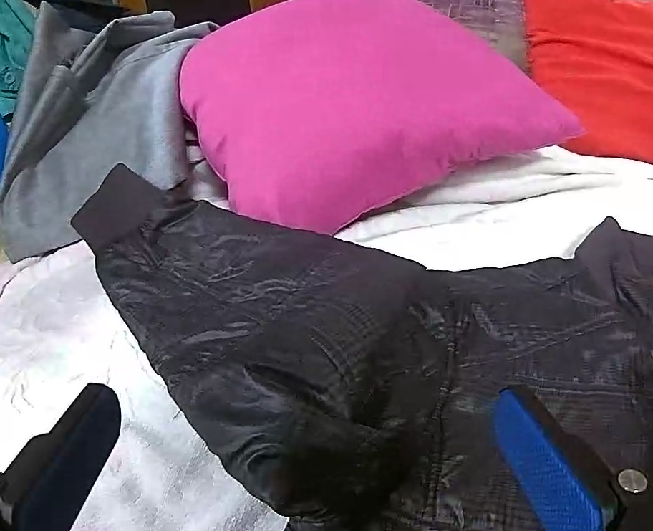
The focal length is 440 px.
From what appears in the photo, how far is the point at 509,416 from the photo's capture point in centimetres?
10.3

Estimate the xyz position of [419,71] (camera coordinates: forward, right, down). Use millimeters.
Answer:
(419, 99, -201)

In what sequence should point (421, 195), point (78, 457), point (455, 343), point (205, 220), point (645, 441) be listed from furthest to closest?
1. point (421, 195)
2. point (205, 220)
3. point (455, 343)
4. point (645, 441)
5. point (78, 457)

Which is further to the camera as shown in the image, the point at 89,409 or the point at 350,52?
the point at 350,52

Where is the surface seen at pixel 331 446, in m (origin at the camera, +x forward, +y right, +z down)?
(0.186, 0.003, 0.081)

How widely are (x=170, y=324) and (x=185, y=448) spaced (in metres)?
0.098

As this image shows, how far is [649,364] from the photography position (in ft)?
0.799

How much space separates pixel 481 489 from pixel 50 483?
0.212m

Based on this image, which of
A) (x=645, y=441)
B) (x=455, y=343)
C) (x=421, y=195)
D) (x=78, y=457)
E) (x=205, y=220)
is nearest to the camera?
(x=78, y=457)

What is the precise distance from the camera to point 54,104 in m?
0.460

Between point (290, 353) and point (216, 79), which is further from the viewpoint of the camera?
point (216, 79)

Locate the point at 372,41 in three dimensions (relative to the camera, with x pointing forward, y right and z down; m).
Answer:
(0.438, 0.053, -0.246)

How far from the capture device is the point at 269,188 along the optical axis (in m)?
0.395

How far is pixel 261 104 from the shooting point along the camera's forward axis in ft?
1.372

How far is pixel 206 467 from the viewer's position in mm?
240

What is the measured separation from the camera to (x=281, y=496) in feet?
0.573

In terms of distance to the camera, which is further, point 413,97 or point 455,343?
point 413,97

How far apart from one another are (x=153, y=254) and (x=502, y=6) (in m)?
0.850

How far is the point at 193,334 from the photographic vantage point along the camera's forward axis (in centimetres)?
29.0

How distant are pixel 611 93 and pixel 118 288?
0.802 m

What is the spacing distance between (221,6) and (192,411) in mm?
835

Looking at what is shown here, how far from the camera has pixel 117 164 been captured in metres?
0.470

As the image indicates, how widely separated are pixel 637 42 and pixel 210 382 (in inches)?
35.49
